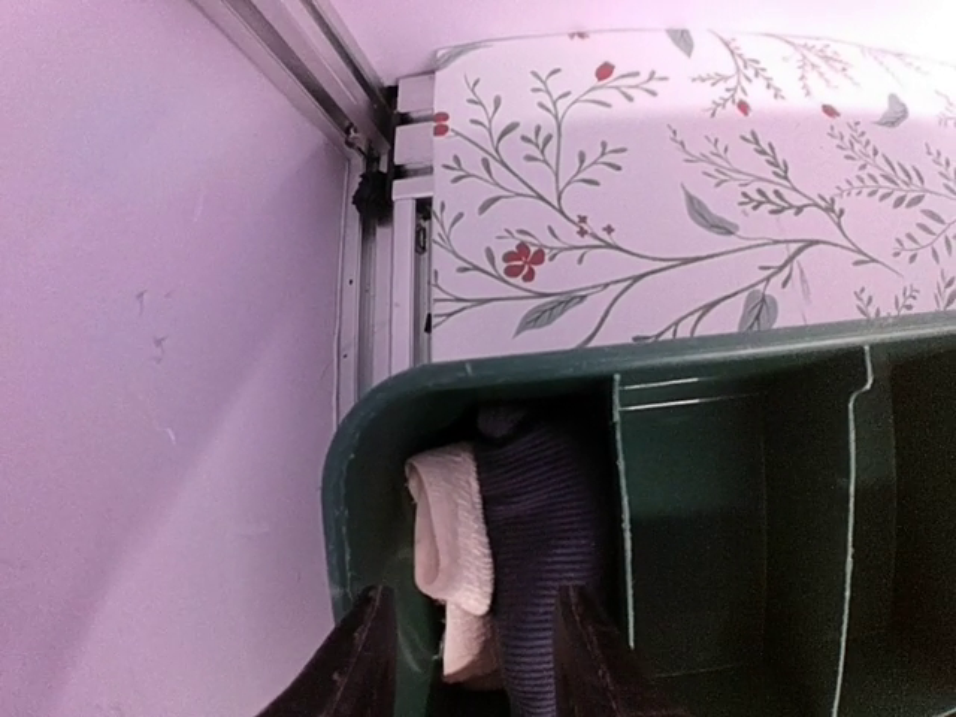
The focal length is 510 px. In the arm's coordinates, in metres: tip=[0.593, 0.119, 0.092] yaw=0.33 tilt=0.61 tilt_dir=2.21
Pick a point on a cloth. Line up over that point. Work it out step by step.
Cloth: at (453, 551)
Where the gripper would land: (500, 567)
Offset right in the picture ≈ -0.012 m
Offset up in the picture ≈ 0.004 m
Picture right, in the arm's axes = (cos(yaw), sin(yaw)) = (cos(0.33), sin(0.33)) = (0.946, 0.324)
Picture up, in the arm's axes = (-sin(yaw), cos(yaw)) = (-0.324, 0.946)
Move = offset right × picture right + offset up × picture up = -0.012 × (0.946, 0.324) + 0.004 × (-0.324, 0.946) = (-0.013, 0.000) m
Target = tip + move = (0.593, 0.119) + (-0.013, 0.000) = (0.580, 0.119) m
Distance to move = √((-0.013)² + 0.000²) = 0.013 m
Already lined up (within 0.02 m)? 0.013 < 0.02, so yes
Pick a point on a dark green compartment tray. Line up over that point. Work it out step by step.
Dark green compartment tray: at (784, 477)
Where the gripper would land: (500, 567)
Offset right in the picture ≈ 0.088 m
Offset up in the picture ≈ 0.016 m
Picture right, in the arm's axes = (cos(yaw), sin(yaw)) = (cos(0.33), sin(0.33)) = (0.946, 0.324)
Picture up, in the arm's axes = (-sin(yaw), cos(yaw)) = (-0.324, 0.946)
Move = offset right × picture right + offset up × picture up = 0.088 × (0.946, 0.324) + 0.016 × (-0.324, 0.946) = (0.078, 0.044) m
Target = tip + move = (0.593, 0.119) + (0.078, 0.044) = (0.671, 0.163) m
Distance to move = √(0.078² + 0.044²) = 0.090 m
Already lined up (within 0.02 m)? 0.090 ≥ 0.02, so no
